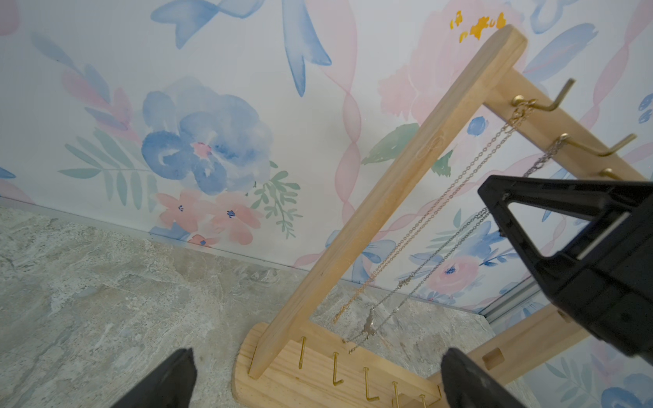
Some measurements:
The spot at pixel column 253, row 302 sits 0.368 m from the camera.
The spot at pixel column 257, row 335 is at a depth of 0.327 m.
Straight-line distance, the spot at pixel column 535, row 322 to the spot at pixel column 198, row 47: 0.420 m.
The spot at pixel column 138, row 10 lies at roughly 0.235 m from the camera.
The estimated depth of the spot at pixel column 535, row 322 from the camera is 0.260 m.
